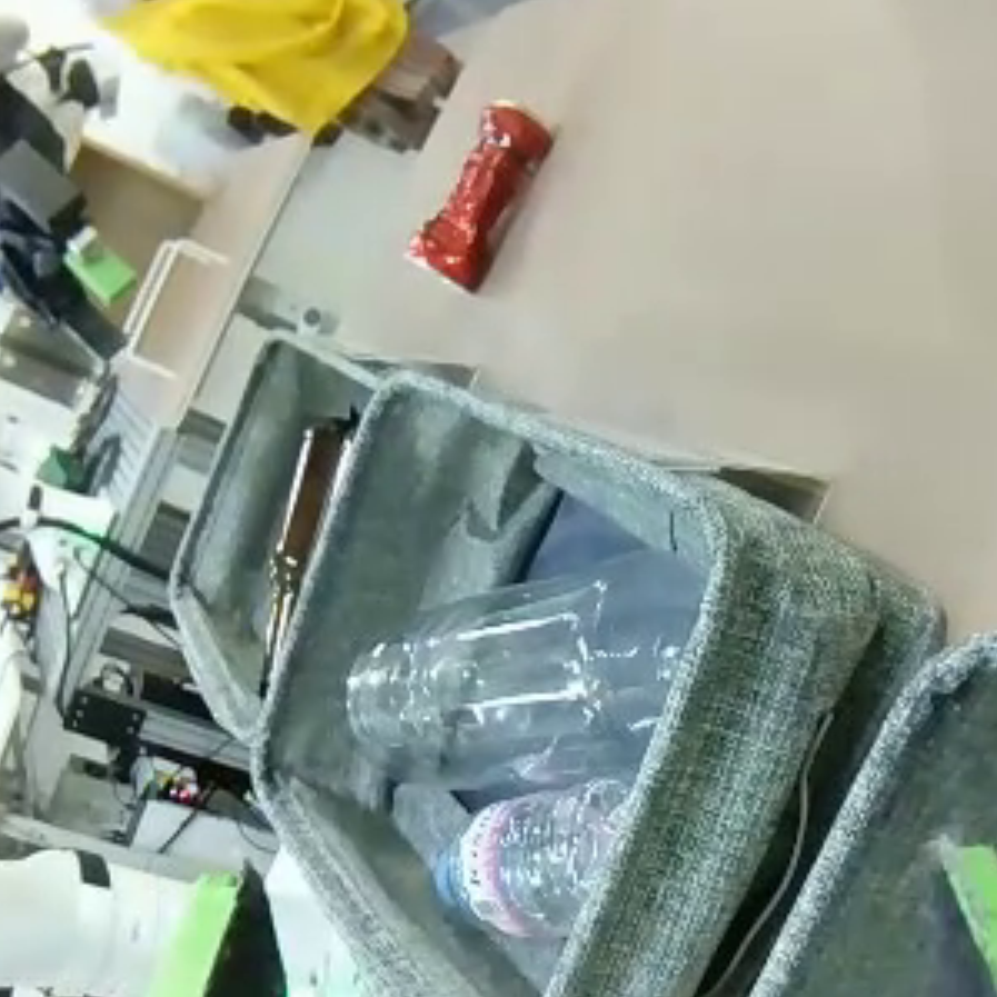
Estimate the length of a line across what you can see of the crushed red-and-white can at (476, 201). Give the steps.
True size ~ 12.3 cm
Edge pixels: (439, 275), (523, 112)
Apparent size = sqrt((523 - 439)**2 + (275 - 112)**2) = 183 px
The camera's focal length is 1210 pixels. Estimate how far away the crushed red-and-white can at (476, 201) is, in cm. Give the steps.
Depth = focal length * true size / apparent size = 1210 * 12.3 / 183 = 81.3 cm
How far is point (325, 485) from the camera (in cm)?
83.5
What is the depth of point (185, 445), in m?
2.31
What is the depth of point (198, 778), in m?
2.50
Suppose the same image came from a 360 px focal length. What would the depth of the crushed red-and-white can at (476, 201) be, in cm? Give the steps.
Depth = focal length * true size / apparent size = 360 * 12.3 / 183 = 24.2 cm
